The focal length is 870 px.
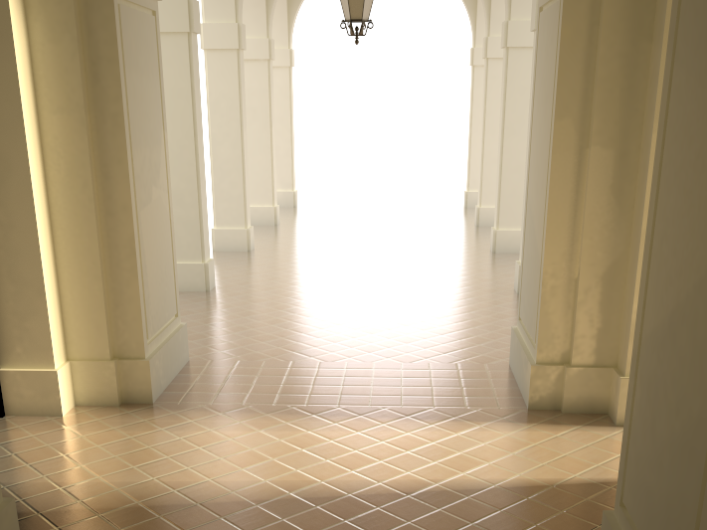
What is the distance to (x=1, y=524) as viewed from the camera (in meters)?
4.88

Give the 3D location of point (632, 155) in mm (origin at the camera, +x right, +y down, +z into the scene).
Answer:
(2294, -874, 7458)

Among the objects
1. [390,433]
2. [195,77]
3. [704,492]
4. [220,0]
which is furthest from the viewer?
[220,0]

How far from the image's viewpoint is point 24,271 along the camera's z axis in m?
7.58

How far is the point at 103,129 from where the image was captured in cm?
774

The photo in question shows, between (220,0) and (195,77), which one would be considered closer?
(195,77)

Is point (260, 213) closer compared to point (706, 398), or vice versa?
point (706, 398)

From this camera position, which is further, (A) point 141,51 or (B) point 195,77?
(B) point 195,77

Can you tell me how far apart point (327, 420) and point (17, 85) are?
12.2ft

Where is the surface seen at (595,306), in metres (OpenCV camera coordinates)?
(2.11, 0.37, 7.68)

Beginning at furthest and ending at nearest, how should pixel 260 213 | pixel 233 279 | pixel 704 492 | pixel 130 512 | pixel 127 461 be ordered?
pixel 260 213 → pixel 233 279 → pixel 127 461 → pixel 130 512 → pixel 704 492

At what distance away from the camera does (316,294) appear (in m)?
13.0

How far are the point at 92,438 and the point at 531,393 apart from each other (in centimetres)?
390

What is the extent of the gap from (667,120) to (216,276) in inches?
426

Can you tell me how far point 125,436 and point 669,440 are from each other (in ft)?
15.7

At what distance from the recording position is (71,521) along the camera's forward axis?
5658mm

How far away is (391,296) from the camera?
12.9m

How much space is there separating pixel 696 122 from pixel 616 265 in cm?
384

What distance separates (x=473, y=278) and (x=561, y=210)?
6.61m

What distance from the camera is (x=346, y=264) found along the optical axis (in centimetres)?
1564

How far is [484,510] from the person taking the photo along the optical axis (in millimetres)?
5820

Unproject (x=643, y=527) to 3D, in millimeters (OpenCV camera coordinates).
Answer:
(1469, 1310, 4242)

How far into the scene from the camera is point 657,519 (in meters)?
4.03
